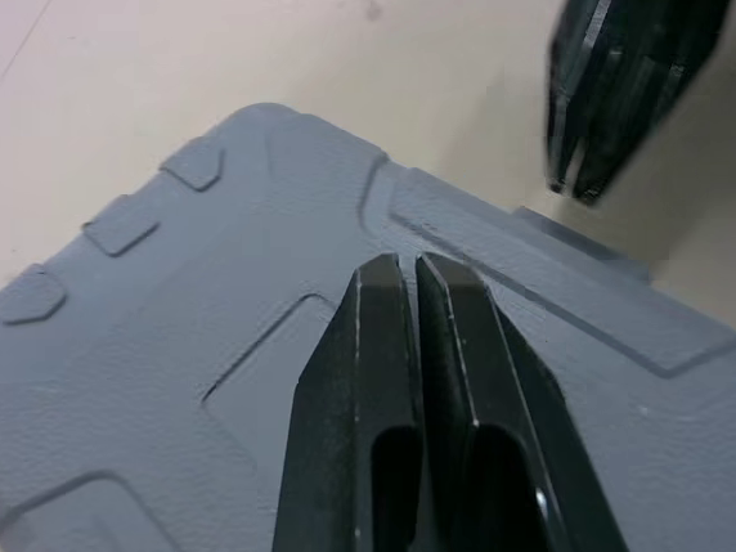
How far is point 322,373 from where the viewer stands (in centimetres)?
6.6

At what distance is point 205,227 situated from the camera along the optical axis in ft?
0.386

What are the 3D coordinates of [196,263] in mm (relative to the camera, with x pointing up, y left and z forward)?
(3, 39, 114)

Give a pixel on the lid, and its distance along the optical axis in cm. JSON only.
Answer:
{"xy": [164, 357], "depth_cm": 10.5}

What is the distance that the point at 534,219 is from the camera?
11.8 centimetres

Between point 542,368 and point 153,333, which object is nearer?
point 542,368

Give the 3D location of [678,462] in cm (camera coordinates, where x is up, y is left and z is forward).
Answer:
(-3.0, -5.0, 7.9)

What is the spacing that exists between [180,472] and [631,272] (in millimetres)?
97

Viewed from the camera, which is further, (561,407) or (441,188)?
(441,188)

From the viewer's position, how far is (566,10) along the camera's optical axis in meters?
0.111

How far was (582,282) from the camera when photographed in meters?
0.099

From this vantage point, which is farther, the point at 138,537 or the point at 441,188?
the point at 441,188

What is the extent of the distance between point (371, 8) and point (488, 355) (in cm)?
20.3

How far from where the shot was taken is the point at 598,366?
0.296 feet

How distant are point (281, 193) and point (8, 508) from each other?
0.080 metres

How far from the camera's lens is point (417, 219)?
114 mm

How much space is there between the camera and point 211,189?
123 millimetres
